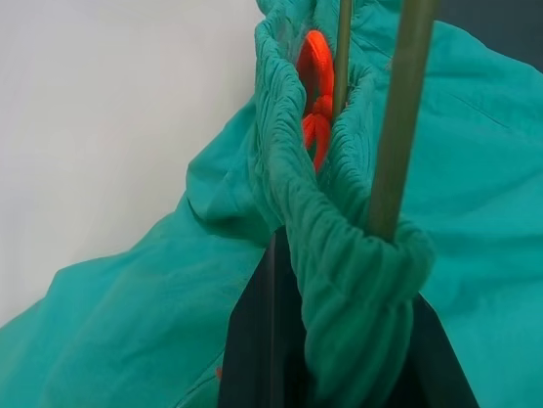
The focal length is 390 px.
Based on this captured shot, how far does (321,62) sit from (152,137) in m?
0.155

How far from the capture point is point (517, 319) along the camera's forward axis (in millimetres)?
146

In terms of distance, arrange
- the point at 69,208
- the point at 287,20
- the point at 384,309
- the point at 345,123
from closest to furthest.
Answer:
the point at 384,309 < the point at 345,123 < the point at 287,20 < the point at 69,208

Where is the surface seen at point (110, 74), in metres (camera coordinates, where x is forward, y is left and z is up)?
(0.269, 0.112, 0.090)

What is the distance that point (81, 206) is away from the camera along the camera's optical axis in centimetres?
22.0

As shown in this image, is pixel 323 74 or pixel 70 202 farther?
pixel 70 202

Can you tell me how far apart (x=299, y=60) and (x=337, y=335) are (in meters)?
0.086

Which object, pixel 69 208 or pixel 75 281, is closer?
pixel 75 281

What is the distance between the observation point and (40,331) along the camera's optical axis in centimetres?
15.8

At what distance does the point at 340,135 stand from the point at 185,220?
102 mm

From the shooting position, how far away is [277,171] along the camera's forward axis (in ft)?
0.240

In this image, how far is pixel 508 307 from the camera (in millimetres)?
148

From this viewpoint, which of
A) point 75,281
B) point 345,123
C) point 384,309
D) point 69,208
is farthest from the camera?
point 69,208

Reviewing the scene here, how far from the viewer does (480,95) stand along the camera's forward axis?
0.189 m

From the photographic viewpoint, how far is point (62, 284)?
0.172 m

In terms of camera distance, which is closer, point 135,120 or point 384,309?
point 384,309

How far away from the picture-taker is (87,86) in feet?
0.874

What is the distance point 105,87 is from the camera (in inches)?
10.38

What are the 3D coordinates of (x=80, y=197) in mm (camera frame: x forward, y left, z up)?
(223, 109, 4)

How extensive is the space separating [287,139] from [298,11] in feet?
0.276

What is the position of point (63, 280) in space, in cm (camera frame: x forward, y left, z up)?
(17.3, 9.2, -3.4)

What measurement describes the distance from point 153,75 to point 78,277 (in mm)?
151
